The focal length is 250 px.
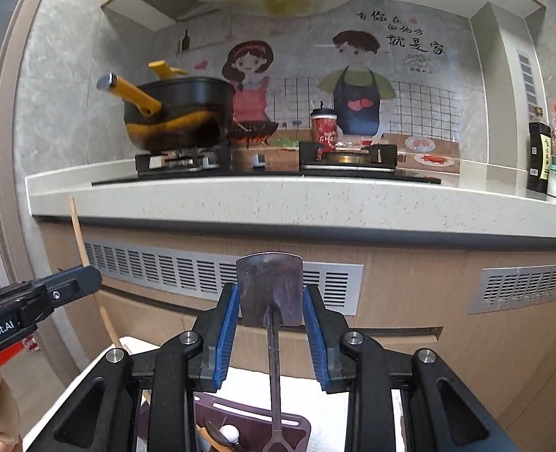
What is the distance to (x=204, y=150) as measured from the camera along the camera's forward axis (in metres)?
0.60

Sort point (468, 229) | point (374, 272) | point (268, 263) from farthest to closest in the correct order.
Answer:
1. point (374, 272)
2. point (468, 229)
3. point (268, 263)

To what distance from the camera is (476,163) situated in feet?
2.23

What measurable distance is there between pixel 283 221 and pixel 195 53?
2.997 feet

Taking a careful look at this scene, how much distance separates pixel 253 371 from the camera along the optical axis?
0.40 metres

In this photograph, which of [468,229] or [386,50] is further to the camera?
[386,50]

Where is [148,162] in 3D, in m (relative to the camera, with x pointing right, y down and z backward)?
(-0.338, -0.167, -0.580)

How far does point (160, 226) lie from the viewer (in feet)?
1.16

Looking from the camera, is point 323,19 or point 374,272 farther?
point 323,19

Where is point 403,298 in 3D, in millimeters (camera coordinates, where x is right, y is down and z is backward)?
(175, 99, -305)

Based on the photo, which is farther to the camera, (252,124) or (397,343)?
(252,124)

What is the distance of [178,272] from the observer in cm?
36.9

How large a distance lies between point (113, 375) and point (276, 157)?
2.754ft

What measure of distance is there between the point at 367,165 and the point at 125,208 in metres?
0.46

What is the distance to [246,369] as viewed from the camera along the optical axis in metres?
0.40

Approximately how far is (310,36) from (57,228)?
981mm

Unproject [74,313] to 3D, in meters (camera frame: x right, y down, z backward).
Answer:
(-0.597, 0.261, -0.521)

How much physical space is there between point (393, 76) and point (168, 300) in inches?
36.13

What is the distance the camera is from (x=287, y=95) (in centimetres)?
77.9

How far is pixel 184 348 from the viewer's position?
0.07m

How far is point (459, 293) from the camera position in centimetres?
28.5

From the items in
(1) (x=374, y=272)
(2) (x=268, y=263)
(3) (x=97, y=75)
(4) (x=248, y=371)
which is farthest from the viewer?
(3) (x=97, y=75)

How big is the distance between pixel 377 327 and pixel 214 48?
1025 millimetres
